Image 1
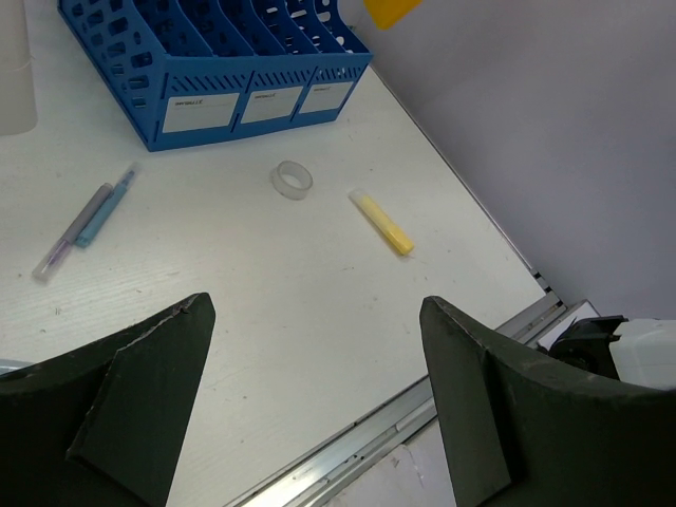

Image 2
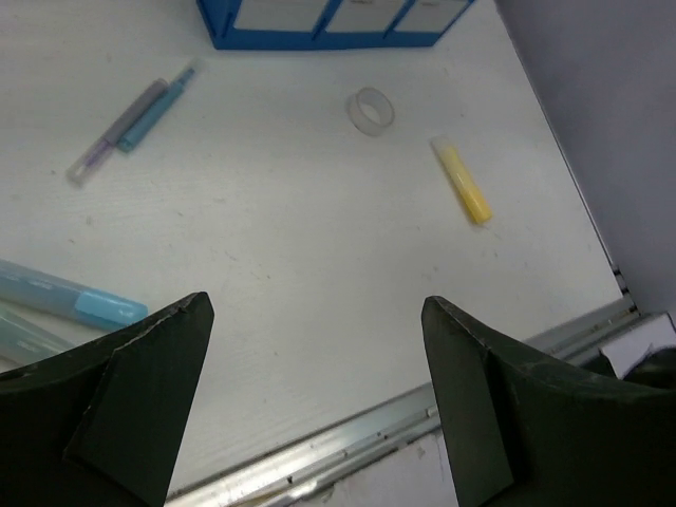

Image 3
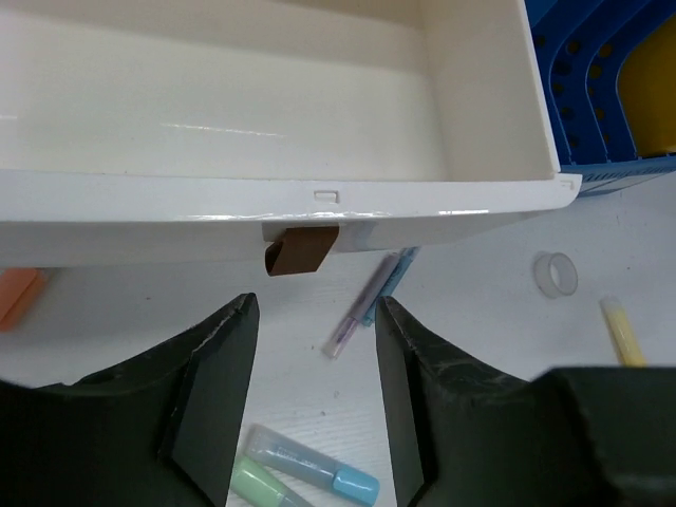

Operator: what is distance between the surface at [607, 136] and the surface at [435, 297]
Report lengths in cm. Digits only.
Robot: 23.8
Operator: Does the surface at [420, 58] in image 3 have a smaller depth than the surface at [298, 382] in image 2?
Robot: yep
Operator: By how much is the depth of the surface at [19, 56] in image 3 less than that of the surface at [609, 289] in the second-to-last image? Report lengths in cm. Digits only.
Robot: 41.6
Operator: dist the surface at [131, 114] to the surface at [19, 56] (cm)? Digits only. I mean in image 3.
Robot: 4.6
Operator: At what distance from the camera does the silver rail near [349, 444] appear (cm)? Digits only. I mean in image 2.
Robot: 34.9
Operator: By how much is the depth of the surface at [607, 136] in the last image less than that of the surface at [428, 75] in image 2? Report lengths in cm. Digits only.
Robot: 13.3
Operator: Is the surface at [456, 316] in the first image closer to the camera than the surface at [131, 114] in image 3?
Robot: yep
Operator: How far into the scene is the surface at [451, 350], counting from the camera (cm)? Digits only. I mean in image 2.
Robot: 11.4
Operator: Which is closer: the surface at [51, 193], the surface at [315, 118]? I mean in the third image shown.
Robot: surface at [51, 193]
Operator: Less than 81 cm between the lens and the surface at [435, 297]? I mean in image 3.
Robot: yep
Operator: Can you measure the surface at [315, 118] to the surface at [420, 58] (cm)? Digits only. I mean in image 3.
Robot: 8.7
